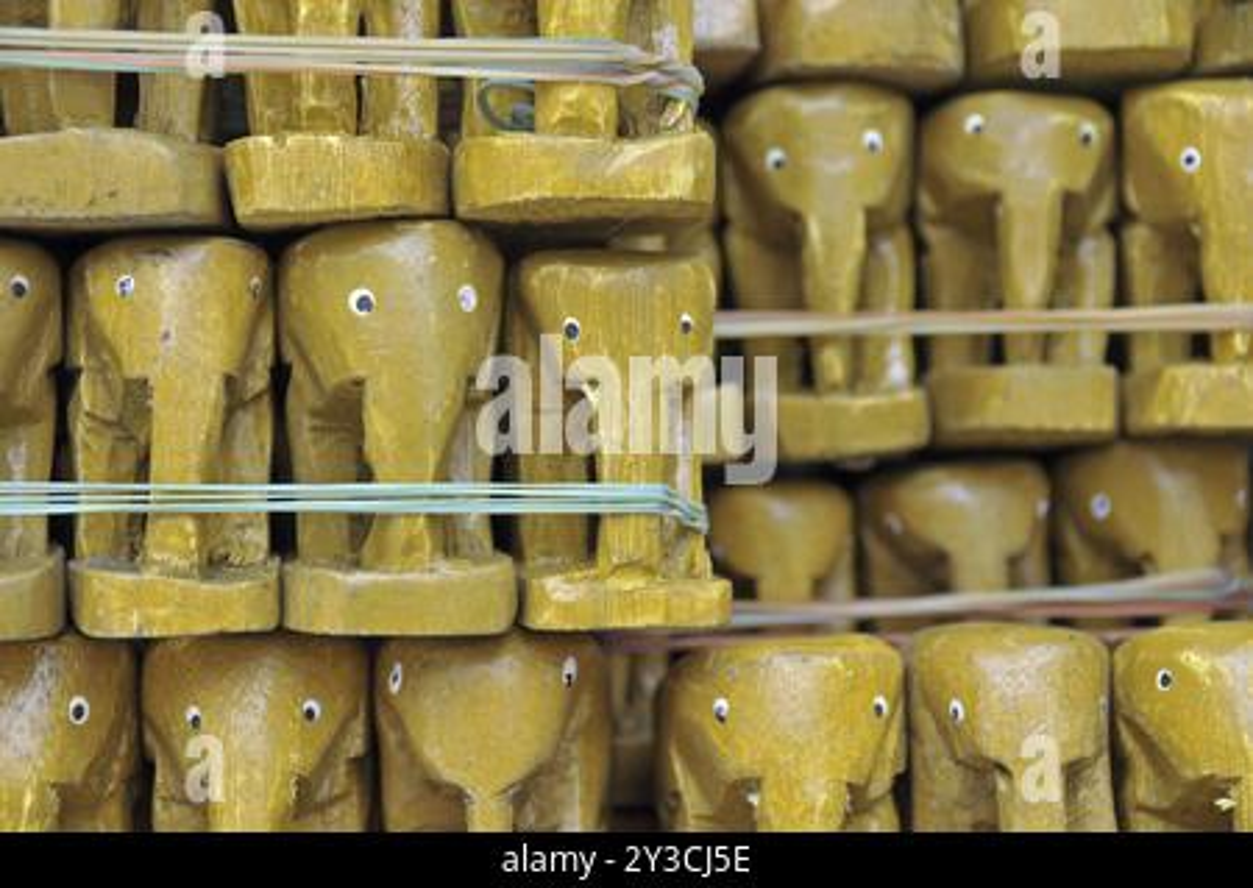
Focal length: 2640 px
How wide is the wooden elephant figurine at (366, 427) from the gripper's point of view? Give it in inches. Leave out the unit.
1.8
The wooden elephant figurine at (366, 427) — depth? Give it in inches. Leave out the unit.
25.0
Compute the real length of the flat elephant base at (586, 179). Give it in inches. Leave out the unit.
2.4
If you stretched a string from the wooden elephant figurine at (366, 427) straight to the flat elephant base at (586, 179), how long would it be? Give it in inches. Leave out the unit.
3.1
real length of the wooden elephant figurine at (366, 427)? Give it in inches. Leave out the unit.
3.9
